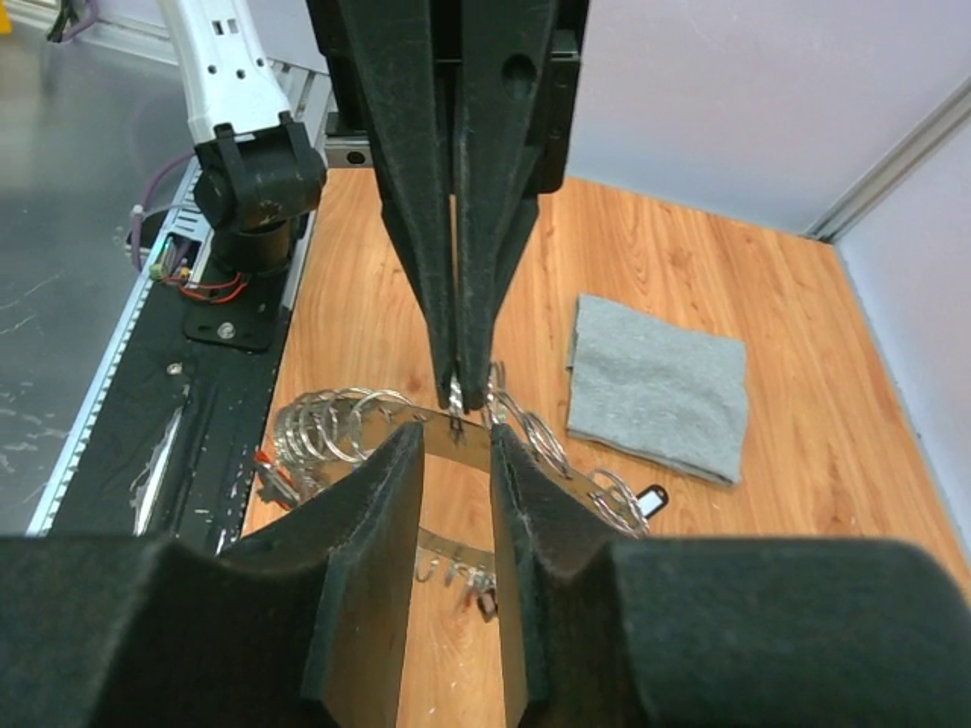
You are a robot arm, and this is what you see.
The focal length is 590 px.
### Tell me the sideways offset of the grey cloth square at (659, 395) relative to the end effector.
Right 17.6 centimeters

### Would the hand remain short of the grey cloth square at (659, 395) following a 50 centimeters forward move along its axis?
No

